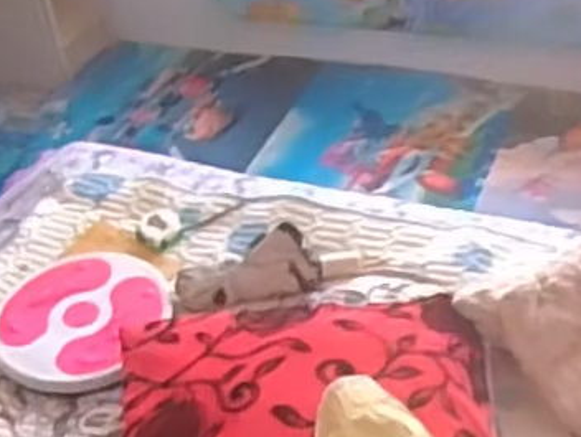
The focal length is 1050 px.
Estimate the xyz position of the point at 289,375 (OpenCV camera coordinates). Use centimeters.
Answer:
(-0.1, 17.6, 117.2)

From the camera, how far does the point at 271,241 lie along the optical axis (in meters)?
1.49

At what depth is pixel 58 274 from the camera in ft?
5.07

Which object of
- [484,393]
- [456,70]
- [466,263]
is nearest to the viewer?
[484,393]

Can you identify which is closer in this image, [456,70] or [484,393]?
[484,393]

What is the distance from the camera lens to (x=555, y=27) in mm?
2554

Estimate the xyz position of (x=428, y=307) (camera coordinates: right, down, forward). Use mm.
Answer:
(174, 113, 1322)

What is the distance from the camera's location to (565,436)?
1288 millimetres

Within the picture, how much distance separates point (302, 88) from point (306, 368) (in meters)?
1.63

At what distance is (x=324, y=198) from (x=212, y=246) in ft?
0.68

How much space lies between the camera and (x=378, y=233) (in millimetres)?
1556

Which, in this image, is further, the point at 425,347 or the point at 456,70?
the point at 456,70

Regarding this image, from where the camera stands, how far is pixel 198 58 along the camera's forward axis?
2897 millimetres

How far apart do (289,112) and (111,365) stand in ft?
4.46

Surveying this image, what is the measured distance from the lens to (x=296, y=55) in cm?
281.3

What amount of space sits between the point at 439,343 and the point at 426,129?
1.30m

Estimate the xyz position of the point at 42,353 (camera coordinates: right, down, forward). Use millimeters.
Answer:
(-339, 185, 1420)

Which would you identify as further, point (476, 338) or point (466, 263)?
point (466, 263)

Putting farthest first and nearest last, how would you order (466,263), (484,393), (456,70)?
(456,70)
(466,263)
(484,393)

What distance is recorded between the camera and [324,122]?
259.3 centimetres

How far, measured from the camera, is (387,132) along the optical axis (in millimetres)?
2519

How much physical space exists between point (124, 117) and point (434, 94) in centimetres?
78.7

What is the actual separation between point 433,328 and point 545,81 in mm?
1493
